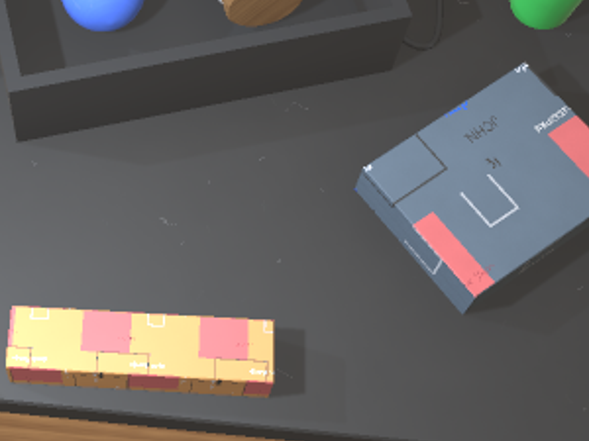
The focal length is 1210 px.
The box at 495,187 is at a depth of 35.6 inches.
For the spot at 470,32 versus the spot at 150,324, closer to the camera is the spot at 150,324.
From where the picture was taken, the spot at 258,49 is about 35.1 inches away.
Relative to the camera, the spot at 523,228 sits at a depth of 35.2 inches.
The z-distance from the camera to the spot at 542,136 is 36.5 inches.
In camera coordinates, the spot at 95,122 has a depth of 36.1 inches.
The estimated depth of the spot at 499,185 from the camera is 35.7 inches.
